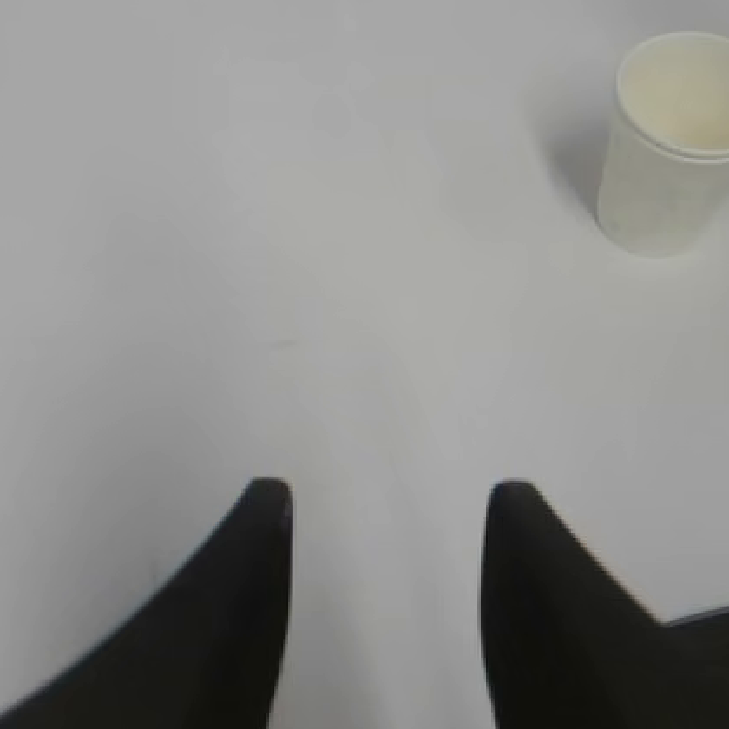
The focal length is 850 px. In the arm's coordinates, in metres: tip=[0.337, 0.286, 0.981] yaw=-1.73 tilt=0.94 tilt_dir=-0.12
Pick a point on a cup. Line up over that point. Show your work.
Cup: at (703, 106)
Where the gripper would land: (420, 715)
Error right in the picture ≈ 0.135 m
Error up in the picture ≈ 0.246 m
Picture right, in the arm's axes = (cos(yaw), sin(yaw)) = (cos(-1.73), sin(-1.73)) = (-0.159, -0.987)
Picture up, in the arm's axes = (-sin(yaw), cos(yaw)) = (0.987, -0.159)
Move = error right × picture right + error up × picture up = 0.135 × (-0.159, -0.987) + 0.246 × (0.987, -0.159) = (0.221, -0.172) m
New position = tip + move = (0.337, 0.286) + (0.221, -0.172) = (0.558, 0.114) m
Length of the move = √(0.221² + (-0.172)²) = 0.280 m
Already lined up (within 0.02 m)? 0.280 ≥ 0.02, so no
